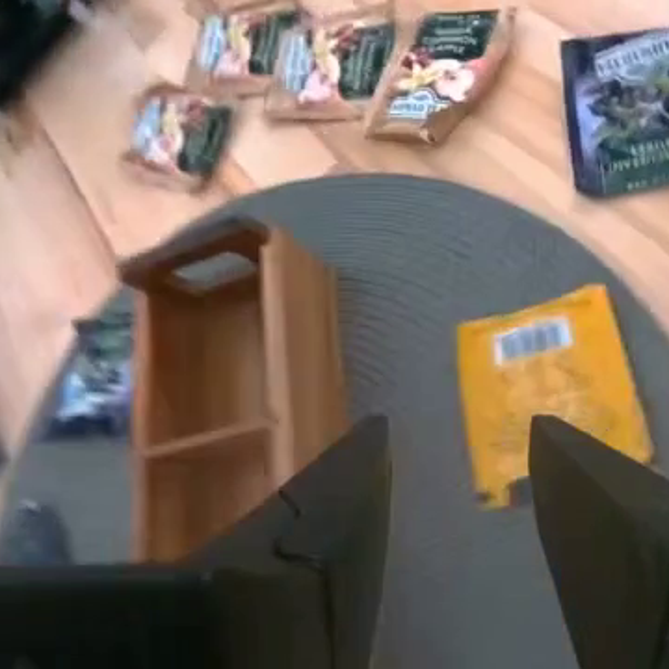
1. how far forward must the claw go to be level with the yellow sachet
118 mm.
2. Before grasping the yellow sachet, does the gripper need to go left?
No.
